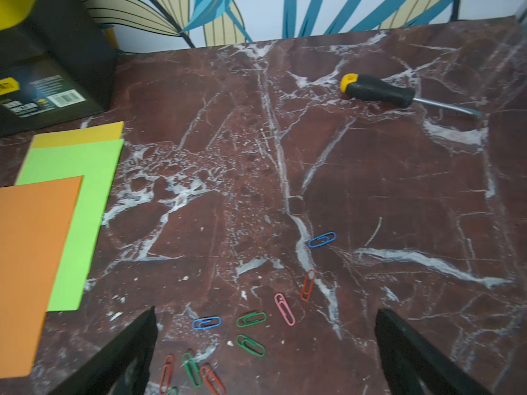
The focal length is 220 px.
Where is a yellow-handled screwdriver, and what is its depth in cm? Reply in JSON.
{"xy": [379, 92], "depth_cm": 27.6}
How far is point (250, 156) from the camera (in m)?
0.285
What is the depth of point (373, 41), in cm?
33.8
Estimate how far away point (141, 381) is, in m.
0.084
